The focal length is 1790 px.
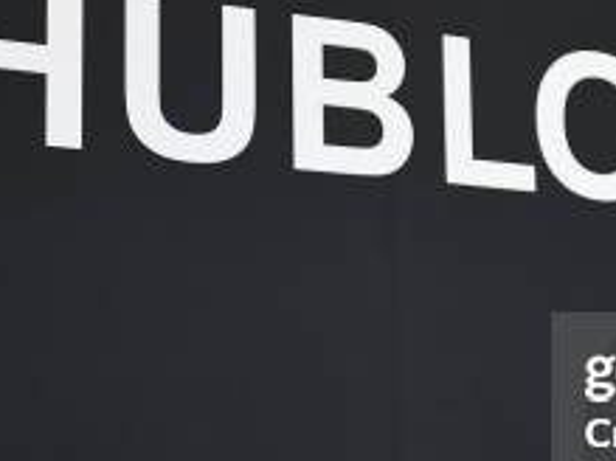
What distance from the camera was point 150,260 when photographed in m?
1.87

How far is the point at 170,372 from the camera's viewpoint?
1.86 metres

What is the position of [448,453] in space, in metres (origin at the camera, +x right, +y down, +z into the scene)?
(0.15, 0.25, 1.96)

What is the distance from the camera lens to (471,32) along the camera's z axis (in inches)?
81.4

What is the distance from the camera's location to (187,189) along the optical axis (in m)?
1.90

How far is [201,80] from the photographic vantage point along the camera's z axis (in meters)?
1.92

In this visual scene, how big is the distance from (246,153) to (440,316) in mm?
287

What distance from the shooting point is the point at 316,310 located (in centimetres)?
194

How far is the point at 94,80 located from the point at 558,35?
1.90 feet

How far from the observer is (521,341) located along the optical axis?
2.03 meters

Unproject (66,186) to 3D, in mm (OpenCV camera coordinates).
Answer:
(-247, -45, 1845)

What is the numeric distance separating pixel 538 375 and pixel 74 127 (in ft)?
1.95

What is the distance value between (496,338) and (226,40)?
0.45m

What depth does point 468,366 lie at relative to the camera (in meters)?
1.99

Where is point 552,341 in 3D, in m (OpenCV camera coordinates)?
(0.28, 0.13, 2.04)

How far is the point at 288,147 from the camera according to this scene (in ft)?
6.39

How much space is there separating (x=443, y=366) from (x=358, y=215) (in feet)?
0.63

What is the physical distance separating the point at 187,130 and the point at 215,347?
232mm
